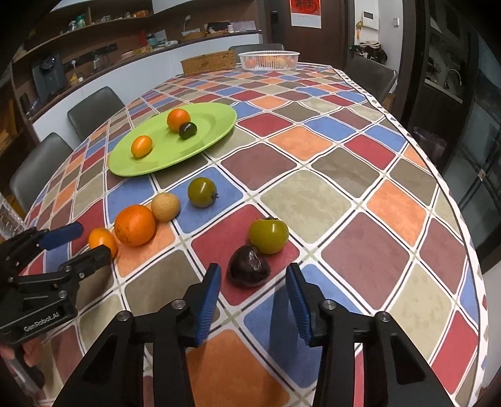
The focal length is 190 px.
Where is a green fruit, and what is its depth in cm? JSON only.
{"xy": [202, 192], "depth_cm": 16.7}
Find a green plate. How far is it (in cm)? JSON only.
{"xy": [215, 125], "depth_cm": 26.5}
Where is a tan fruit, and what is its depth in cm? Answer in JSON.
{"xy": [165, 206], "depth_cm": 16.0}
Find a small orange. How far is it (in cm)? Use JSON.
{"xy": [101, 239], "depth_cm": 13.8}
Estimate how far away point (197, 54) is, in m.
1.346
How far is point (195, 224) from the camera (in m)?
0.170
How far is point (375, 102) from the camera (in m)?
0.361
